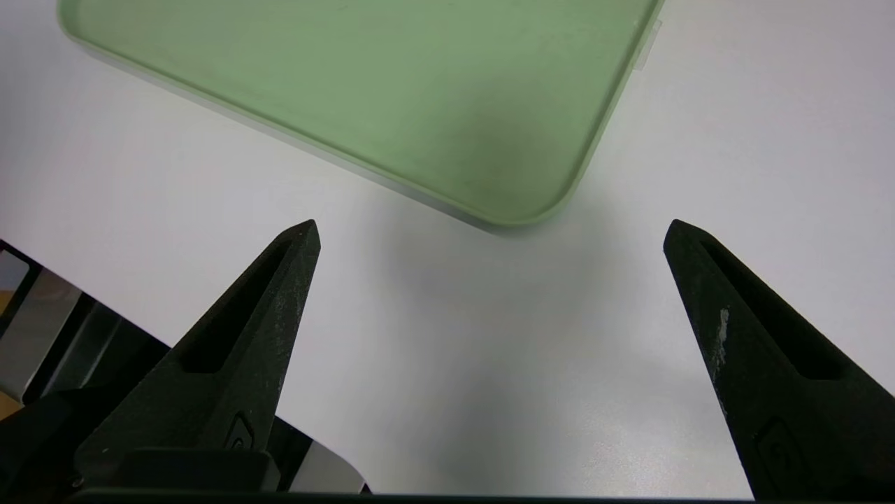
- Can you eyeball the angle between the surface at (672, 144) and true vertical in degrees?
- 90°.
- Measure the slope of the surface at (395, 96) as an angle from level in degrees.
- 0°.
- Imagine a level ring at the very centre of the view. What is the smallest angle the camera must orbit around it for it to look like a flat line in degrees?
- 74°.
